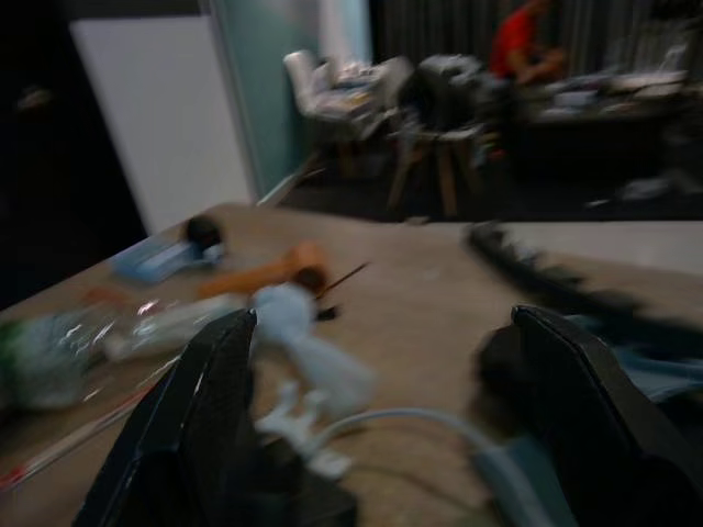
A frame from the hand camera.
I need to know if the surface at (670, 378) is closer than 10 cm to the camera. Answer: no
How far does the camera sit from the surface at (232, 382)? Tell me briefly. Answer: I'd say 9.1 cm.
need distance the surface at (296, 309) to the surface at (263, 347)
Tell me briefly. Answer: 4.0 cm or so.
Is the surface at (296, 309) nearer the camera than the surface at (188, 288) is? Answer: yes
